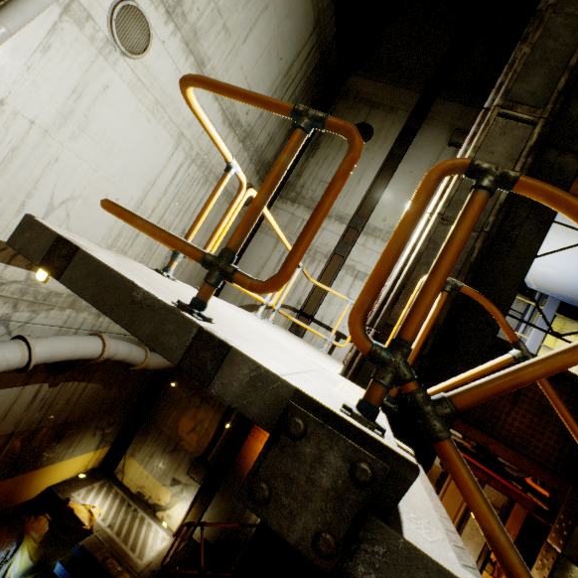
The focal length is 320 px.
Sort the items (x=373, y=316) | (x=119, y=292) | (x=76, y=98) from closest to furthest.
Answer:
(x=119, y=292), (x=373, y=316), (x=76, y=98)

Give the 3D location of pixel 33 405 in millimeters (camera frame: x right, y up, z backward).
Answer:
(-5897, -2687, -7335)

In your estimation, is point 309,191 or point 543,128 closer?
point 543,128

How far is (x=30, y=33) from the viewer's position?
4399 millimetres

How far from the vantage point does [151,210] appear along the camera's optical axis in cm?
764

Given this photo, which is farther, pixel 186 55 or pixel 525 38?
pixel 186 55

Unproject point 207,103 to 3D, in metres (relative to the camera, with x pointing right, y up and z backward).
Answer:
(-1.96, 4.45, -7.60)

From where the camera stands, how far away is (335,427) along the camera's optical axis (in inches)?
50.2

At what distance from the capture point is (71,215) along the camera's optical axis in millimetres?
6049

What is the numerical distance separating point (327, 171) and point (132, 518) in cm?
1284

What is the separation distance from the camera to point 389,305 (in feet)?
11.5

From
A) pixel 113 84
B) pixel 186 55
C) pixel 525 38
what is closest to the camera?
pixel 525 38

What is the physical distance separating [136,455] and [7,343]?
7361 millimetres

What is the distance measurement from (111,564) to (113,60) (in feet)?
36.7

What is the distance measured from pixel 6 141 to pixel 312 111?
17.7 ft

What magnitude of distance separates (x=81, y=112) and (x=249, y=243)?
21.9 ft

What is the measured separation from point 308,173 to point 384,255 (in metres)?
11.0

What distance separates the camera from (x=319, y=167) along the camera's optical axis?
1163 cm

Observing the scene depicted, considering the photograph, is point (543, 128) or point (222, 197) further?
point (222, 197)

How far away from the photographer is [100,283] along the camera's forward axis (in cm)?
171

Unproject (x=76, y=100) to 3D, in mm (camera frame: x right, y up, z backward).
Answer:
(-3527, 3136, -5258)

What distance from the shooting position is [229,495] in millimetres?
9805

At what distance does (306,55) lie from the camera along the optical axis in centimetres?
1008
